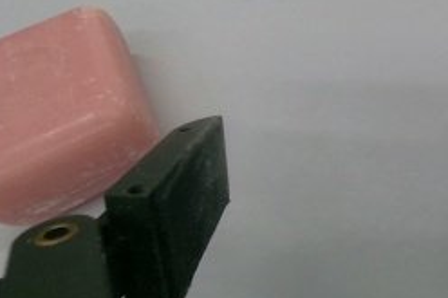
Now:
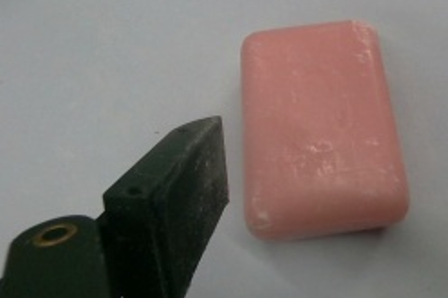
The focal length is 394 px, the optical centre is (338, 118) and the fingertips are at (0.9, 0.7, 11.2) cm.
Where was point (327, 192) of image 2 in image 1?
[45, 133]
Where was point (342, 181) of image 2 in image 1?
[59, 119]
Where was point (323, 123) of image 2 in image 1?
[40, 84]
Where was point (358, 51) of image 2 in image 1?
[78, 24]
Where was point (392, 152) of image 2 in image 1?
[110, 81]
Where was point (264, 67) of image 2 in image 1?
out of view
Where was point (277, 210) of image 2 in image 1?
out of view
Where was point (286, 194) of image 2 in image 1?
[0, 151]
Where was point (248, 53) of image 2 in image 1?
out of view
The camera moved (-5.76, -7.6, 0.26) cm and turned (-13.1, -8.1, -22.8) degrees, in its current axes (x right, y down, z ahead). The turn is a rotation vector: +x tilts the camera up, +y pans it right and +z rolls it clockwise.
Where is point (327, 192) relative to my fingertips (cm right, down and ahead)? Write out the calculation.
In image 1: (45, 133)
Lens distortion: small
Corrected for the turn = (45, 133) rotated by (13.1, 8.1, 22.8) degrees = (144, -54)
Disparity in y = -54 - 192 = -246 px
Pixels from centre = -54 - 118 = -172 px
Depth = (focal length × move down - pixels from centre × move ahead) / disparity = (394 × (-7.6) - (-172) × 0.26) / (-246) = (-2994.4 - (-44.72)) / (-246) = -2949.68 / (-246) = 12.0 cm
Right of the camera = (x - centre x) × depth / focal length = (327 - 338) × 12.0 / 394 = -0.3 cm
Down from the camera = (y - centre y) × depth / focal length = (192 - 118) × 12.0 / 394 = 2.3 cm
Offset = (right, down, depth) - fingertips = (-0.3, 2.3, 12.0) - (0.9, 0.7, 11.2) = (-1.2, 1.6, 0.8) cm
Would the fingertips close on that exact spot? maybe
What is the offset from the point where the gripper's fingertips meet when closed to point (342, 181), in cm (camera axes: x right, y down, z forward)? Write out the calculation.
In image 1: (59, 119)
Lens distortion: small
Corrected for the turn = (59, 119) rotated by (13.1, 8.1, 22.8) degrees = (160, -63)
Disparity in y = -63 - 181 = -244 px
Pixels from centre = -63 - 118 = -181 px
Depth = (focal length × move down - pixels from centre × move ahead) / disparity = (394 × (-7.6) - (-181) × 0.26) / (-244) = (-2994.4 - (-47.06)) / (-244) = -2947.34 / (-244) = 12.1 cm
Right of the camera = (x - centre x) × depth / focal length = (342 - 338) × 12.1 / 394 = 0.1 cm
Down from the camera = (y - centre y) × depth / focal length = (181 - 118) × 12.1 / 394 = 1.9 cm
Offset = (right, down, depth) - fingertips = (0.1, 1.9, 12.1) - (0.9, 0.7, 11.2) = (-0.8, 1.2, 0.9) cm
Would the fingertips close on that exact spot? maybe
